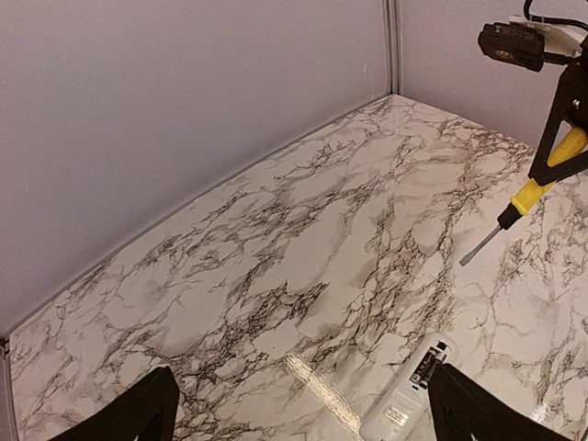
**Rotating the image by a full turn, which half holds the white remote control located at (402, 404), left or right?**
right

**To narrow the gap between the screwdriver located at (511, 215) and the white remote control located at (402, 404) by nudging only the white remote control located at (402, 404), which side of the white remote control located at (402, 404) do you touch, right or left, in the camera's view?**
left

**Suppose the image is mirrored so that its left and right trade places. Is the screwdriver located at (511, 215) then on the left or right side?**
left

